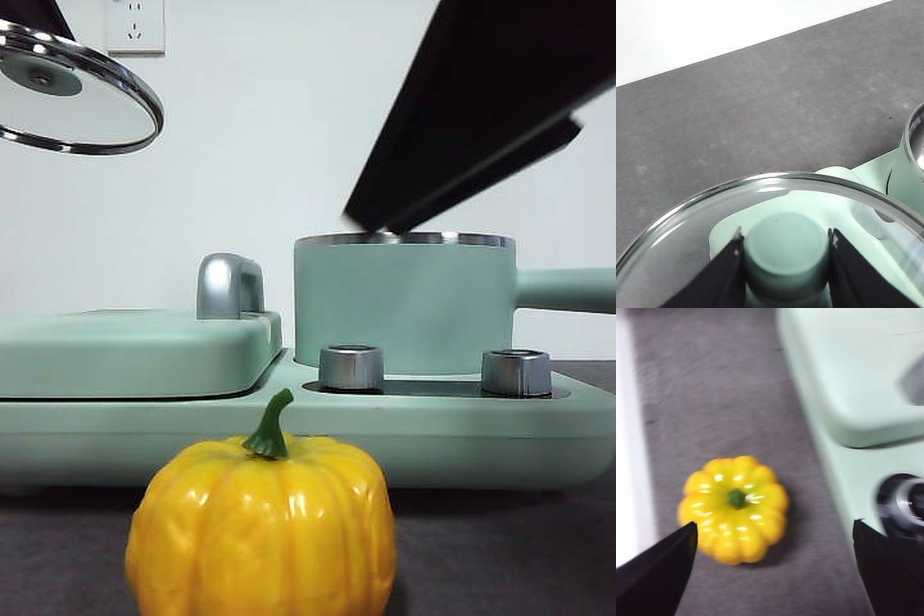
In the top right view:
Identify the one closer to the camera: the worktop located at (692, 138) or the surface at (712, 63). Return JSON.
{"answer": "worktop located at (692, 138)"}
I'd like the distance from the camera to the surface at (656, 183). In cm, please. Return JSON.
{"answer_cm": 46.2}
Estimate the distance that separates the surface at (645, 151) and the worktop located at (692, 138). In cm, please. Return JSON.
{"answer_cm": 6.6}
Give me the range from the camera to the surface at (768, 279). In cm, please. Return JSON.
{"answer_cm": 10.2}
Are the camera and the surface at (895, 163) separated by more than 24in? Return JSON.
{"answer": false}
